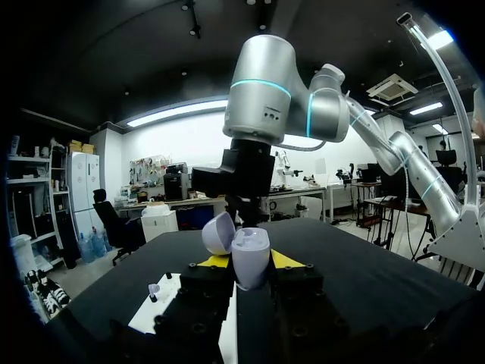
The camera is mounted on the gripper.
Measured from the camera, pixel (184,119) is 10 feet away.
The distance between the lens and pixel (316,162) is 9 feet.
In this image, the depth of pixel (366,150) is roughly 11 feet.
In terms of distance to the camera, between pixel (293,182) and the open lavender case at (250,253) the larger belongs to pixel (293,182).
In this image, the depth of pixel (343,198) is roughly 11 feet.
Pixel (160,78) sits 7 feet from the camera.
